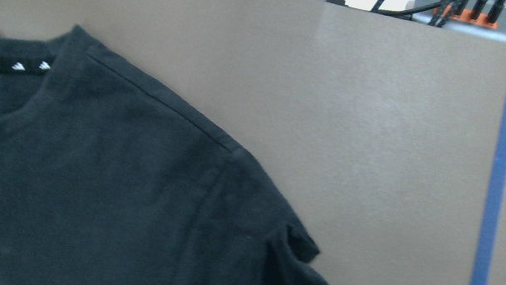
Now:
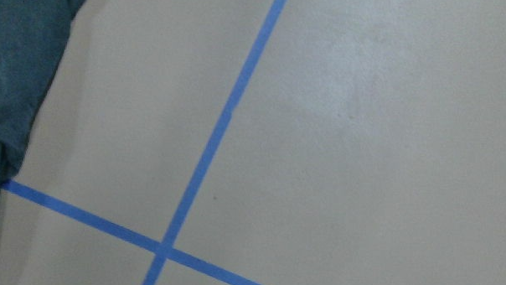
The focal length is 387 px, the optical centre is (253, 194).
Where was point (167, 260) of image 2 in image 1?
out of view
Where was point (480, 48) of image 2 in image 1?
out of view
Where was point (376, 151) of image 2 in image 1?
out of view
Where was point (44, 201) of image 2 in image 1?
out of view
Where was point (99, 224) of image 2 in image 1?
out of view
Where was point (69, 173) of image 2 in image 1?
out of view
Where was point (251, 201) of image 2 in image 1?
out of view
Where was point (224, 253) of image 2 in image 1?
out of view
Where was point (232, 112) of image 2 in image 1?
out of view
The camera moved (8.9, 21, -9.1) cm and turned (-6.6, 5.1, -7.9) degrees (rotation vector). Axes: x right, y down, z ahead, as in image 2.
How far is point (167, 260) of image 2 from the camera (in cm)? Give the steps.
Same point in image 1: out of view, so can't triangulate
Depth by eye ≈ 32.3 cm
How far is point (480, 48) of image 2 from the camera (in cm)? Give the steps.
Same point in image 1: out of view, so can't triangulate
Depth by eye ≈ 35.3 cm
